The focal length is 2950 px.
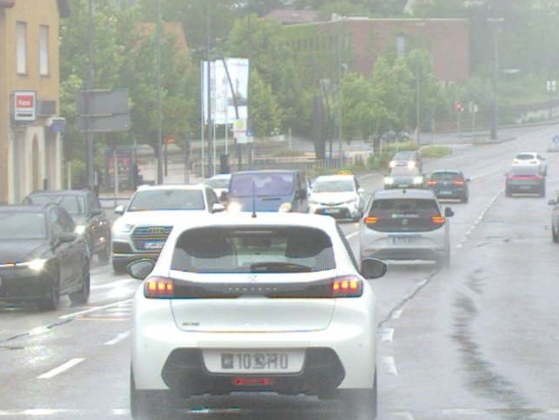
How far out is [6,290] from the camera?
4026 centimetres

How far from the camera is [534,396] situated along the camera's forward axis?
22418mm

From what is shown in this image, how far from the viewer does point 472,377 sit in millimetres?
24931

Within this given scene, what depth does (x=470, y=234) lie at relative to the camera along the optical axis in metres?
56.5

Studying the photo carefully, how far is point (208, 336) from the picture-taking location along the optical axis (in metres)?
19.1

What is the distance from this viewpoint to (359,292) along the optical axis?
754 inches

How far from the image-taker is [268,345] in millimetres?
18989

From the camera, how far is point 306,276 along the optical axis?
1917 centimetres
